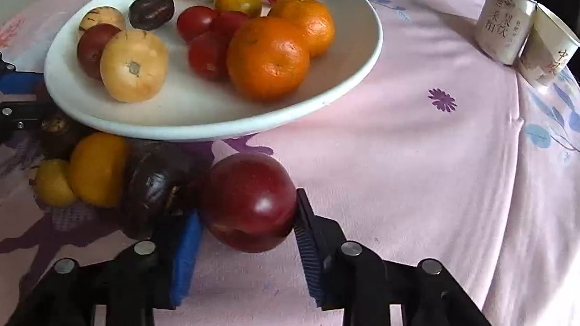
Seen from the camera, does reaching the small yellow fruit seen at (52, 182) from its right put the hand between the dark fruit seen at (152, 189) and the small yellow fruit seen at (52, 182)?
Answer: yes
If this camera image were flipped horizontally twice, which side of the small yellow fruit seen at (52, 182) would the dark fruit seen at (152, 189) be on: right or left?
Answer: right
